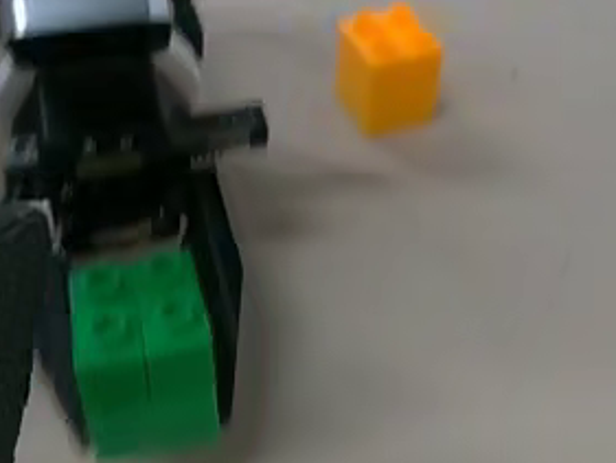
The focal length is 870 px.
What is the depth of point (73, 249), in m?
0.25
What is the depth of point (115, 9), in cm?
23.3
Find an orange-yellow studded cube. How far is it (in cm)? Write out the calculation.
Position in the image: (389, 51)
Edge pixels: (390, 7), (390, 130)
Size in the image = 130 − 7 = 123 px
Actual size ≈ 4.9 cm
Depth = focal length × actual size ÷ size in the image = 870 × 4.9 ÷ 123 = 34.7 cm
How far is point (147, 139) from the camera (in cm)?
24.8
